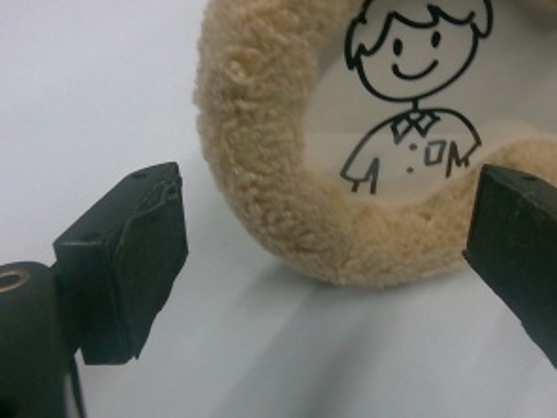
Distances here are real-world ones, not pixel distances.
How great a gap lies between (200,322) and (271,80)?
88mm

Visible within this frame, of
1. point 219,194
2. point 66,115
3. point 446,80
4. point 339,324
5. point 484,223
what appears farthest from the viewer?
point 66,115

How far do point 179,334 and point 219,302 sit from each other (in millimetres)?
17

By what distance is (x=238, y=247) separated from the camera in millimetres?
161

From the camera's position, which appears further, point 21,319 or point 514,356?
point 514,356

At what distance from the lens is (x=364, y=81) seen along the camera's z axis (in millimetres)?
116

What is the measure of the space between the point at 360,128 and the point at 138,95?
141 millimetres

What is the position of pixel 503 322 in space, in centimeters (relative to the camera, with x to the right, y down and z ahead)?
(8.1, 4.1, 14.2)

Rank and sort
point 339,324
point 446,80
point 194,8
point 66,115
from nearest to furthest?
point 446,80 → point 339,324 → point 66,115 → point 194,8

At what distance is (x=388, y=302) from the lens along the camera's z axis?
0.15m

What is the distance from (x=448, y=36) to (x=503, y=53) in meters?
0.02

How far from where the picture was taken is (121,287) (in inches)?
2.94

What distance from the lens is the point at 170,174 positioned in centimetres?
9.8

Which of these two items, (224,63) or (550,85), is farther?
(550,85)

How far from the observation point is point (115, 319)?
75 millimetres

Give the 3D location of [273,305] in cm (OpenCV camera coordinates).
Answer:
(-0.1, 3.5, 14.7)

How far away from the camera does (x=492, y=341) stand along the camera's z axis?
138 mm

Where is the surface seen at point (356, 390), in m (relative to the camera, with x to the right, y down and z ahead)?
(0.025, 0.058, 0.129)

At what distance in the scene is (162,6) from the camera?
275 millimetres

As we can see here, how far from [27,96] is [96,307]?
18.9 cm

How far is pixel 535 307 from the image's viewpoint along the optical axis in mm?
82

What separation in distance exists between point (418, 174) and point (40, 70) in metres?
0.21

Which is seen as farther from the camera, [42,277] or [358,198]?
[358,198]
